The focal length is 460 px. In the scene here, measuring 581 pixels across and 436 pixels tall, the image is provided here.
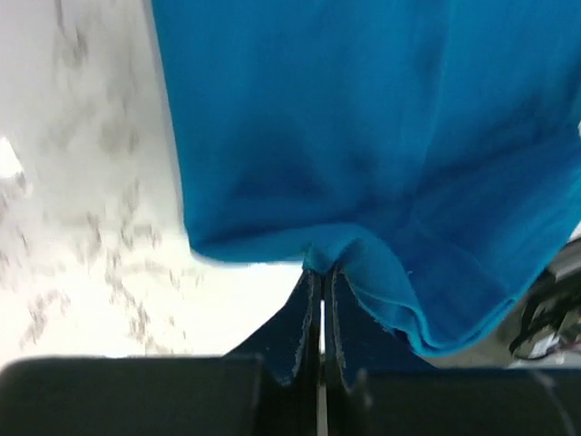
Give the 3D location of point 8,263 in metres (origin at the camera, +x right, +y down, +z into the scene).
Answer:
(-0.098, 0.016, 0.165)

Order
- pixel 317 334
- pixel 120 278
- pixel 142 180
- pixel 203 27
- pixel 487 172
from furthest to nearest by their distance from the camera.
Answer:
pixel 487 172 > pixel 120 278 > pixel 142 180 > pixel 203 27 > pixel 317 334

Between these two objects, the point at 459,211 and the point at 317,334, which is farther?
the point at 459,211

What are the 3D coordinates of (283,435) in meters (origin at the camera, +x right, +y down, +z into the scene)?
(-0.001, 0.024, 0.051)

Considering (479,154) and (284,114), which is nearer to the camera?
(284,114)

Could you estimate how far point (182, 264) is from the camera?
19.7 centimetres

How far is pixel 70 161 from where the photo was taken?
153 mm

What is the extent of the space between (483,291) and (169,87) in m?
0.149

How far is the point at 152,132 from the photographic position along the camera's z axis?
0.520 ft

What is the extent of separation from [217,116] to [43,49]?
0.053 meters

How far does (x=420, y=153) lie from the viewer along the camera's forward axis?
204 mm

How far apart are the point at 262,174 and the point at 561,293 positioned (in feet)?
1.008

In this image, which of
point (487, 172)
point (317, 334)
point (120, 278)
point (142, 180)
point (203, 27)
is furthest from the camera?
point (487, 172)

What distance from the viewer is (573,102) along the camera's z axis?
0.229 meters

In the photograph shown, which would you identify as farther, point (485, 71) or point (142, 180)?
point (485, 71)

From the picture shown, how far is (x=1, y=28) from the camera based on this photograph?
126 mm

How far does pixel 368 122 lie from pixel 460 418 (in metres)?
0.165

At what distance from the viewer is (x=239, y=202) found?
18.1 cm

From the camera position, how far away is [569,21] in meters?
0.199

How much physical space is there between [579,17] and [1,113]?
236mm

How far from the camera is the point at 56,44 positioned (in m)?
0.133

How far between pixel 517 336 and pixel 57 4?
1.312 ft

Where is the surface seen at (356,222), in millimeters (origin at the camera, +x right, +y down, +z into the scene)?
(30, 2, 207)
